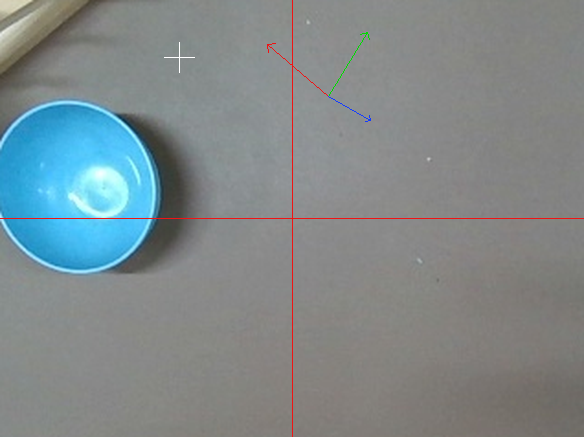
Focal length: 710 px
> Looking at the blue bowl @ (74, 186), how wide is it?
0.132 metres
